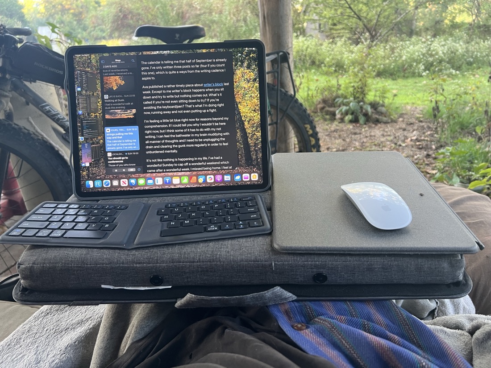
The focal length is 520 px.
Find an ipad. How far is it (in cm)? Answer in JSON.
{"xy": [168, 119], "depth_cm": 75.1}
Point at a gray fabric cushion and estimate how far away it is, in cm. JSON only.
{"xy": [220, 264], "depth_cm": 60.3}
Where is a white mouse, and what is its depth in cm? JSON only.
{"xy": [379, 204], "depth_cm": 63.5}
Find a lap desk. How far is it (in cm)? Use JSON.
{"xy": [261, 265], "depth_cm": 60.1}
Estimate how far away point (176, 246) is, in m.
0.622
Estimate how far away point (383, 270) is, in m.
0.590
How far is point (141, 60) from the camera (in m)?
0.742
